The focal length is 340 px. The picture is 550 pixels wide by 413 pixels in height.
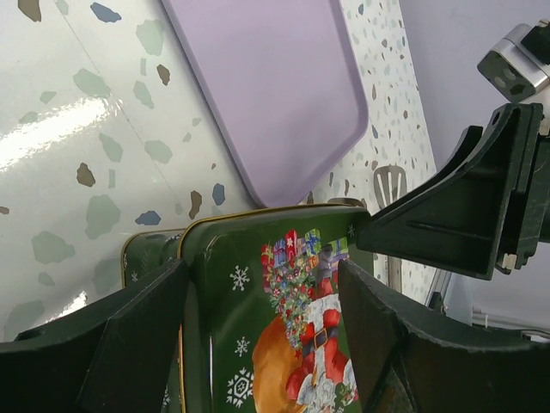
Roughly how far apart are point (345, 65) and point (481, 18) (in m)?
0.297

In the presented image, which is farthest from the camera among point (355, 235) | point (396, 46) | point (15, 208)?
point (396, 46)

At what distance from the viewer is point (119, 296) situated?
9.8cm

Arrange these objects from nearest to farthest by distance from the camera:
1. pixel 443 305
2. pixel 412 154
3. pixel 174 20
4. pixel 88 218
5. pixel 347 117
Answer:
pixel 88 218
pixel 174 20
pixel 347 117
pixel 412 154
pixel 443 305

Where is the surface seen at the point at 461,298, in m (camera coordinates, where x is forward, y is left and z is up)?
(0.768, -0.419, -0.207)

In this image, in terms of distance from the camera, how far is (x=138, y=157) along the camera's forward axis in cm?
19.9

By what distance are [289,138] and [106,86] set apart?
0.158 meters

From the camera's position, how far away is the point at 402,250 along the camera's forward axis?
217mm

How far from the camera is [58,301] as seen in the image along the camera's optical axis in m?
0.166

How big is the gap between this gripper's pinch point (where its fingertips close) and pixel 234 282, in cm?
2.0

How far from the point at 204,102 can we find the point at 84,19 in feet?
0.270

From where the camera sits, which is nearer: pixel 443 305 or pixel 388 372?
pixel 388 372

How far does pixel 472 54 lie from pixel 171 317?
24.34 inches

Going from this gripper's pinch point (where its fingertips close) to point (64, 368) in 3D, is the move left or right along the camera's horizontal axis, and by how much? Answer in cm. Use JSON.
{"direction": "left", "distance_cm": 3.2}

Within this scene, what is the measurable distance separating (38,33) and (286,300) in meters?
0.184

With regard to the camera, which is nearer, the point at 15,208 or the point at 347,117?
the point at 15,208

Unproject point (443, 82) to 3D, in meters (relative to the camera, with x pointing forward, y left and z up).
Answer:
(0.583, -0.287, 0.223)

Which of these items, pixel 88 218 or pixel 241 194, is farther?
pixel 241 194

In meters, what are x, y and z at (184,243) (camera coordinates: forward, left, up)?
(0.153, 0.044, -0.016)

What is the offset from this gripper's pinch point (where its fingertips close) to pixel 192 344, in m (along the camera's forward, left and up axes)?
(0.001, 0.031, -0.036)

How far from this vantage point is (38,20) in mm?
162

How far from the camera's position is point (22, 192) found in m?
0.156

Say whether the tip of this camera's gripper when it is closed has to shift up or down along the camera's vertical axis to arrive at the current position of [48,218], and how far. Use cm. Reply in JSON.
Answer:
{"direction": "up", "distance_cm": 2.0}

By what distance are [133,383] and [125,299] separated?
0.074ft

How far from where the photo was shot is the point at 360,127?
15.59 inches

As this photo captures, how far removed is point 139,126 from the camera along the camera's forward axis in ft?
0.656

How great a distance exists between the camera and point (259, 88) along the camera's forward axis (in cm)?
27.5
